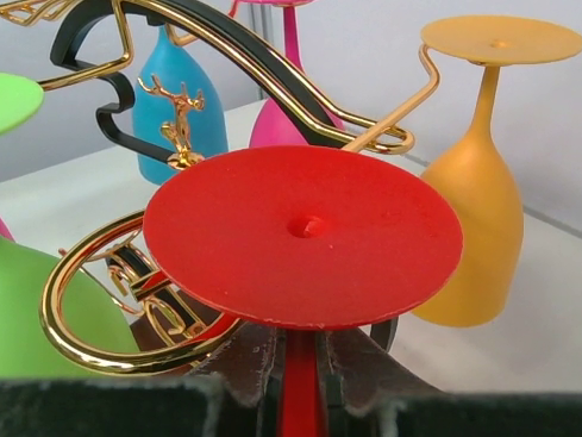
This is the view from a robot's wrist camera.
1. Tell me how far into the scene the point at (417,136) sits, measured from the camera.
68.8 centimeters.
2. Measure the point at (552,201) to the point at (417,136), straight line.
21.7 centimeters.
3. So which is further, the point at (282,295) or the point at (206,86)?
The point at (206,86).
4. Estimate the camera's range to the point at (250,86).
94.4 centimeters.
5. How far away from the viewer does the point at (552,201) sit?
54.3 centimeters.
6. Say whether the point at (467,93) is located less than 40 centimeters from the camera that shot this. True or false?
False.
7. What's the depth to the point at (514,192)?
29.5 centimeters.
